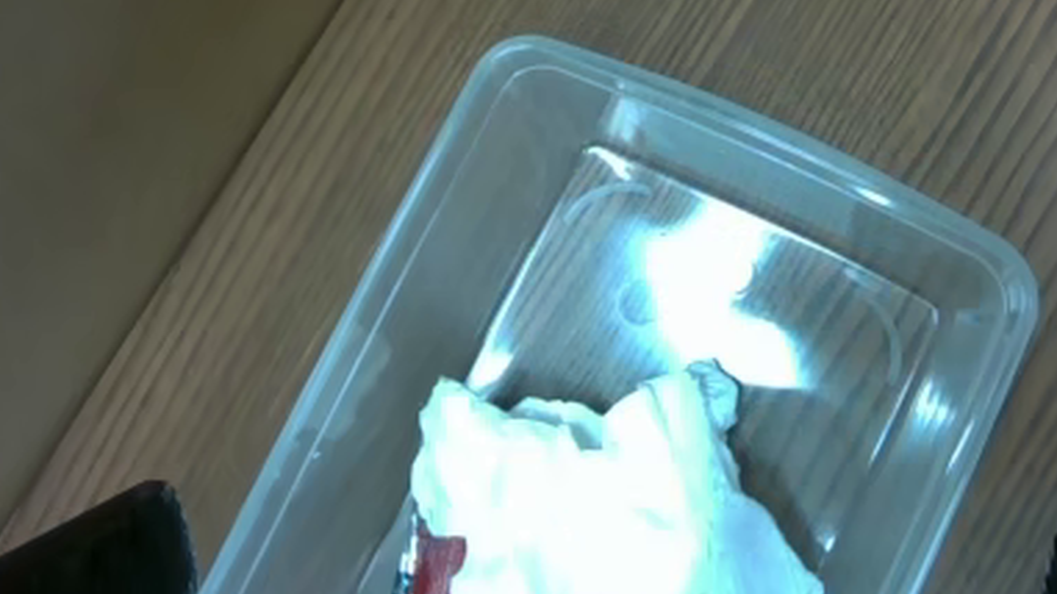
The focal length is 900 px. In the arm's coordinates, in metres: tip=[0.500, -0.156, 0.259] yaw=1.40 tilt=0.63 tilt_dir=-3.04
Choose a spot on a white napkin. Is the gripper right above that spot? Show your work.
White napkin: pixel (633, 584)
Spot straight below the gripper: (753, 413)
Offset right in the picture ≈ -0.041 m
Offset up in the picture ≈ -0.058 m
Picture right, in the arm's axes = (cos(yaw), sin(yaw)) = (cos(1.40), sin(1.40)) = (0.170, 0.985)
Picture up, in the arm's axes = (-sin(yaw), cos(yaw)) = (-0.985, 0.170)
Move = offset right * picture right + offset up * picture up = -0.041 * (0.170, 0.985) + (-0.058) * (-0.985, 0.170) = (0.050, -0.050) m
Target = tip + move = (0.500, -0.156) + (0.050, -0.050) = (0.550, -0.206) m
Distance to move = sqrt(0.050^2 + (-0.050)^2) = 0.071 m
Lined up (within 0.02 m)? 0.071 >= 0.02, so no
